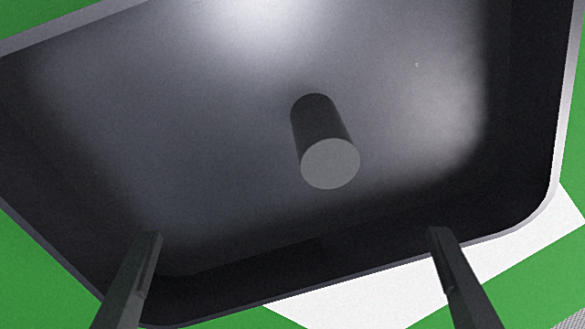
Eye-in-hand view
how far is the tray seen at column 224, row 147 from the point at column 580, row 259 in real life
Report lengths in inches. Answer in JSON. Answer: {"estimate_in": 12.9}
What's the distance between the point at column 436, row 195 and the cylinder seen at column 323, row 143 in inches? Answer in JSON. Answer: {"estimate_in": 5.2}
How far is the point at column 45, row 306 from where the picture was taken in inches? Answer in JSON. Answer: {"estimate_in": 10.8}
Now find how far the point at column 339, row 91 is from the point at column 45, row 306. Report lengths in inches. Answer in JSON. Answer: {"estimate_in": 11.1}
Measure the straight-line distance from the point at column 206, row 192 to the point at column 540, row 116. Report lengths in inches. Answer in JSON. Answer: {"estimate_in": 7.7}
